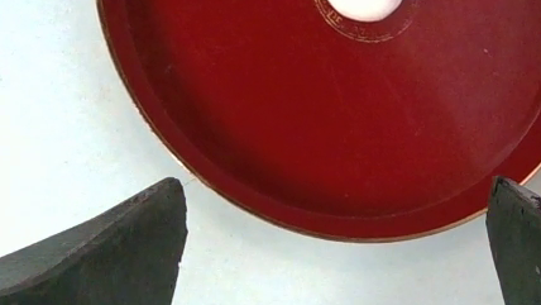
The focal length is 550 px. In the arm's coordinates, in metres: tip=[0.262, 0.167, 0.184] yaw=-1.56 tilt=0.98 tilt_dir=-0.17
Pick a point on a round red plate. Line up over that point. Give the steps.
Round red plate: pixel (346, 122)
Going straight down, the gripper lands at: (262, 178)
Gap right in the image ≈ 0.049 m
Gap up in the image ≈ 0.033 m
Image right, in the arm's axes = (cos(yaw), sin(yaw)) = (cos(-1.56), sin(-1.56)) = (0.011, -1.000)
Image up, in the arm's axes = (-sin(yaw), cos(yaw)) = (1.000, 0.011)
Move = gap right × image right + gap up × image up = 0.049 × (0.011, -1.000) + 0.033 × (1.000, 0.011) = (0.034, -0.049) m
Goal = tip + move = (0.262, 0.167) + (0.034, -0.049) = (0.296, 0.118) m
Length of the move = √(0.034² + (-0.049)²) = 0.060 m
Lined up to begin with (within 0.02 m)? 0.060 ≥ 0.02, so no
